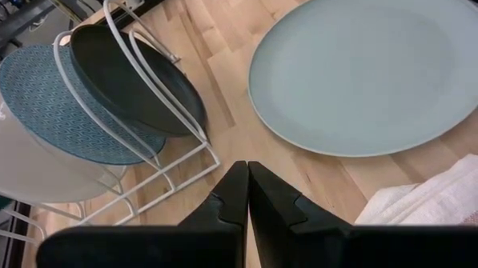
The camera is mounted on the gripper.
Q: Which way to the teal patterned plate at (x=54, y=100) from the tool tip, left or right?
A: left
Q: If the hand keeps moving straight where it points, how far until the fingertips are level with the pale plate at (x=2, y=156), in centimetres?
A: 17.0
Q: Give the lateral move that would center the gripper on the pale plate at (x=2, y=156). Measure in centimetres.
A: left: 26.8
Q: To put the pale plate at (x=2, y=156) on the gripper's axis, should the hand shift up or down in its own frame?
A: down
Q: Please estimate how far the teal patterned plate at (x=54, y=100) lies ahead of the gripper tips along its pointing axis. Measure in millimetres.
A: 197
